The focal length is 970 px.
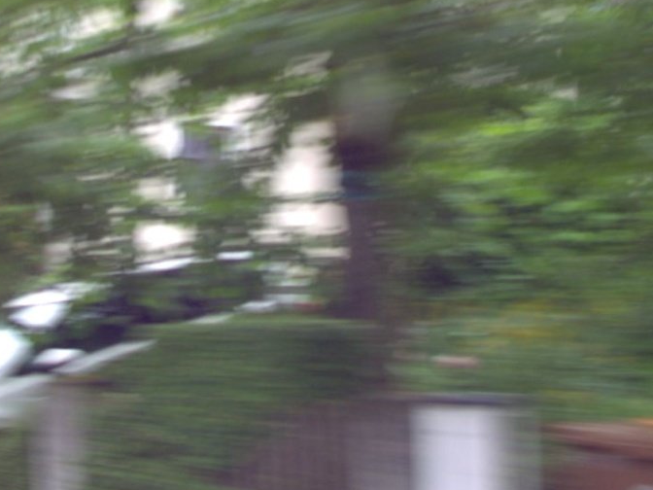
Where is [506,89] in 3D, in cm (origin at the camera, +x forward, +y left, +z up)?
(393, -67, 57)

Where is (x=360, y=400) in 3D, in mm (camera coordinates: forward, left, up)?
(4597, -156, -712)

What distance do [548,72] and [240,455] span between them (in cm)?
200

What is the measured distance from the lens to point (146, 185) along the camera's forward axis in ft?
17.7

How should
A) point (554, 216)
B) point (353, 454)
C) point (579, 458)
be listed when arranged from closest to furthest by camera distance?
point (353, 454) → point (579, 458) → point (554, 216)

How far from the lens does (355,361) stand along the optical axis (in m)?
4.47

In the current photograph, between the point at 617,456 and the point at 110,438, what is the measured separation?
2.41m

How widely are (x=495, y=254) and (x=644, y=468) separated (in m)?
3.25

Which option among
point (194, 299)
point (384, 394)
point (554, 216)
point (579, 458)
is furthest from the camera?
point (554, 216)

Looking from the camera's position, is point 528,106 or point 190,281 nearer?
point 528,106

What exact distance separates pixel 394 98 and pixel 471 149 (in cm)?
94

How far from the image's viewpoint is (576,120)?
3972mm

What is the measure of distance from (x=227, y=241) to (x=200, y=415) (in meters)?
2.58

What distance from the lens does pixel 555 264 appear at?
28.9ft

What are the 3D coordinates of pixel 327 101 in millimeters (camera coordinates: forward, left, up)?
(3502, 5, 485)

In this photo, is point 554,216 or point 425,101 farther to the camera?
point 554,216

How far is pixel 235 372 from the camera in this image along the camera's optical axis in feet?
14.2

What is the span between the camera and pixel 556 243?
924 cm

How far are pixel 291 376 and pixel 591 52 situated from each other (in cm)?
182

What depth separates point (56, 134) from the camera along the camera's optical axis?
13.9 feet

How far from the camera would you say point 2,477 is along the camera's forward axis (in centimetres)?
659

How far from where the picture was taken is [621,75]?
361 centimetres

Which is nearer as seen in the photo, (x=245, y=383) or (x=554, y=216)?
(x=245, y=383)
